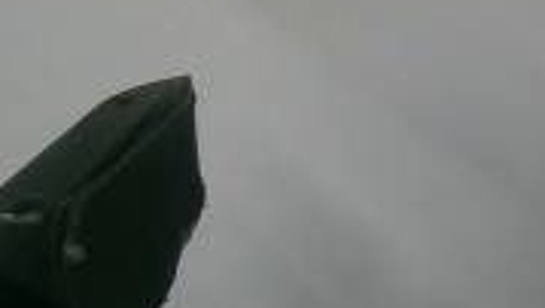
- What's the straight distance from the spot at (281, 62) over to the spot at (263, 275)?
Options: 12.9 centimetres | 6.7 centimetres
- 6.7 centimetres
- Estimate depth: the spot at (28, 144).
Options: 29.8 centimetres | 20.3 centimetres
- 20.3 centimetres
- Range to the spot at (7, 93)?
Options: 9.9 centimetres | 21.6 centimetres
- 21.6 centimetres
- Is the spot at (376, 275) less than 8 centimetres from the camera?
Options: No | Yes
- No
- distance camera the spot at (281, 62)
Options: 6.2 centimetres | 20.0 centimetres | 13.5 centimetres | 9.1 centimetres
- 20.0 centimetres
